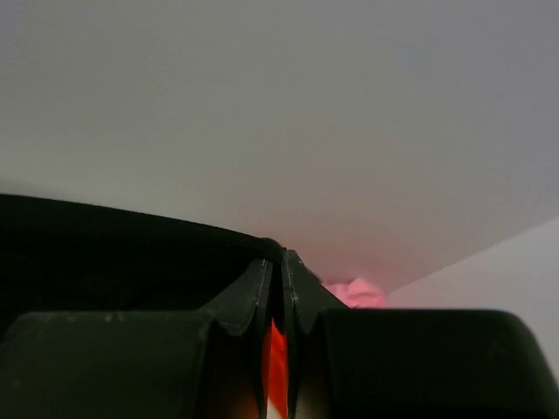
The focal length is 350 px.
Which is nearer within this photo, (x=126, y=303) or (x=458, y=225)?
(x=126, y=303)

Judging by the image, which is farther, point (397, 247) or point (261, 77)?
point (397, 247)

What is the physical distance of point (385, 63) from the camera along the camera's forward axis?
0.775ft

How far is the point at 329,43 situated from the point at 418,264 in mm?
371

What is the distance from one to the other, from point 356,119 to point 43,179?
0.379 metres

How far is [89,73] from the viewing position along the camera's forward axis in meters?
0.273

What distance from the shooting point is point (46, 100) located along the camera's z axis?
0.999ft

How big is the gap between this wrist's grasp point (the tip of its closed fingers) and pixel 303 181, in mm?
218

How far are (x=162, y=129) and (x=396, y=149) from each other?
213 mm

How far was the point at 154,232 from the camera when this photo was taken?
212 millimetres

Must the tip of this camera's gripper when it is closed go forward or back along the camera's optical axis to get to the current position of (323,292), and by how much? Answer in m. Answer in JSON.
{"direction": "back", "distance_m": 0.057}

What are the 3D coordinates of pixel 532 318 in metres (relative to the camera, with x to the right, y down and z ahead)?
(0.280, 0.121, 0.372)

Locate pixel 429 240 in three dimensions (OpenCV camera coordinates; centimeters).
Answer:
(19.3, 4.1, 43.3)

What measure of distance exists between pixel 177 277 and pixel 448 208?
0.295m

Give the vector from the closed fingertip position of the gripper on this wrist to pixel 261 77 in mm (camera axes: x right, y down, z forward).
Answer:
(-11, -119, 109)

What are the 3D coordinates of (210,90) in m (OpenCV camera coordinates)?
(-0.052, -0.094, 0.274)

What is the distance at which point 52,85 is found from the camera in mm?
288

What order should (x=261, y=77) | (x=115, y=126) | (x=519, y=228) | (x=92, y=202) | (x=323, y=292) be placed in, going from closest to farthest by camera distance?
(x=323, y=292)
(x=261, y=77)
(x=115, y=126)
(x=519, y=228)
(x=92, y=202)

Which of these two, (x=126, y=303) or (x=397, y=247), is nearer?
(x=126, y=303)

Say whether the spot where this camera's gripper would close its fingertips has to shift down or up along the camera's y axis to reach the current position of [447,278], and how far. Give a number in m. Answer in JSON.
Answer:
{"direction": "down", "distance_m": 0.081}

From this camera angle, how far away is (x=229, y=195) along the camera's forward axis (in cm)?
40.1

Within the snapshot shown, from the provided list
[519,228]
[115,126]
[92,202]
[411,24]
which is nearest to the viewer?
[411,24]

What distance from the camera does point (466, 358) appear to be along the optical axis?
0.098ft

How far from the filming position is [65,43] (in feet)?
0.828

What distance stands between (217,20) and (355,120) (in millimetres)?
129

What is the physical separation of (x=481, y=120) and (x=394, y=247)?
228mm

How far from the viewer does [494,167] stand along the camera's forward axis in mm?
309
